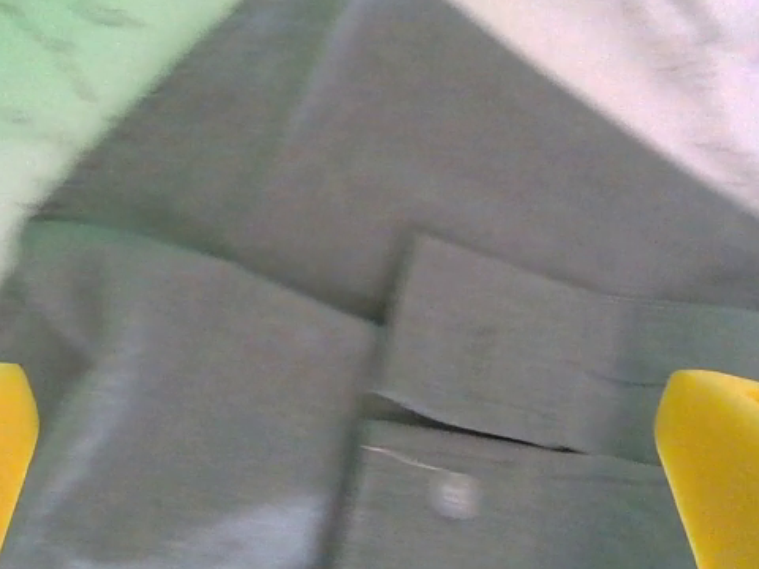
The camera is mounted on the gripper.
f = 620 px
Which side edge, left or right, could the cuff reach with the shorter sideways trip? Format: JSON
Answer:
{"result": "right"}
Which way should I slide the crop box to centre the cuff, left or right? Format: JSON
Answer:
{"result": "right"}
